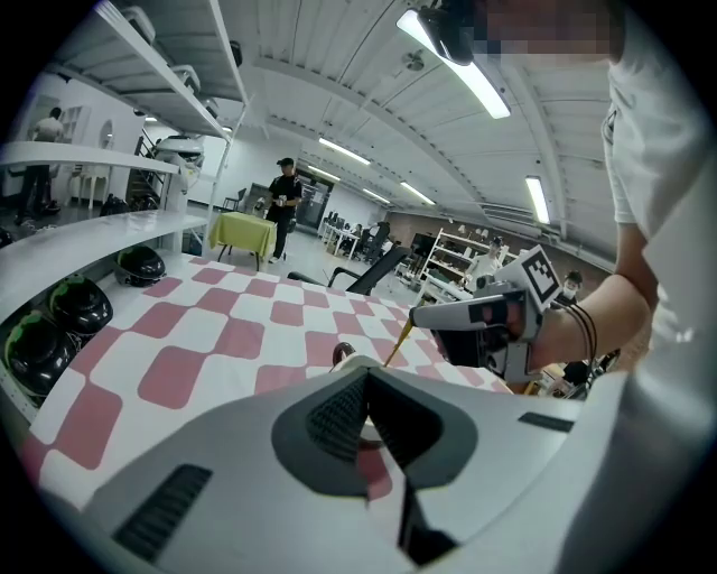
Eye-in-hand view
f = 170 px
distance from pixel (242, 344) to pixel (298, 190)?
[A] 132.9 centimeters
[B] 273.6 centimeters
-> B
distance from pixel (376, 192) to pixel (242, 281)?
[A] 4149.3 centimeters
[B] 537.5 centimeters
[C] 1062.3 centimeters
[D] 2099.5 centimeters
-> B
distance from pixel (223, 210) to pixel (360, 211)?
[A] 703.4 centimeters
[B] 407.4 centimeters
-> B
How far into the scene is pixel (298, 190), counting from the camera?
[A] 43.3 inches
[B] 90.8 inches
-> B
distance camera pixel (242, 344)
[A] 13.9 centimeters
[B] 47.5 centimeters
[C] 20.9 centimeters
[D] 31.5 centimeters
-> C
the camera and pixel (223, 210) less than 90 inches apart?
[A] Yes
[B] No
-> B
